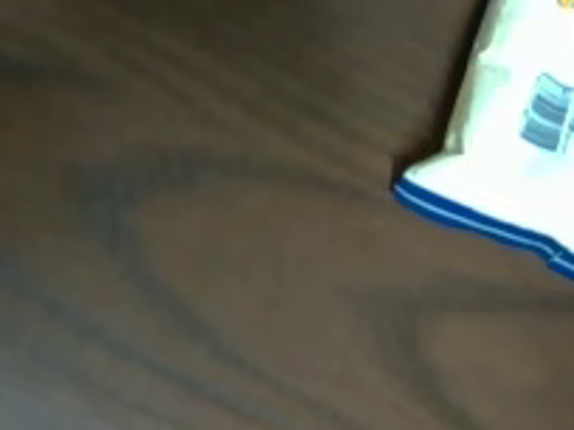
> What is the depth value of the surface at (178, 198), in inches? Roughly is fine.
12 in
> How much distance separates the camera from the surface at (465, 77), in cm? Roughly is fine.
32 cm
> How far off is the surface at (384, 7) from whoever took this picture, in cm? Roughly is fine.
33 cm
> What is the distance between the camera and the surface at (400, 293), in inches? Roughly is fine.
13 in
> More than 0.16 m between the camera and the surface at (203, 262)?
yes
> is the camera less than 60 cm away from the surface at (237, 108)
yes
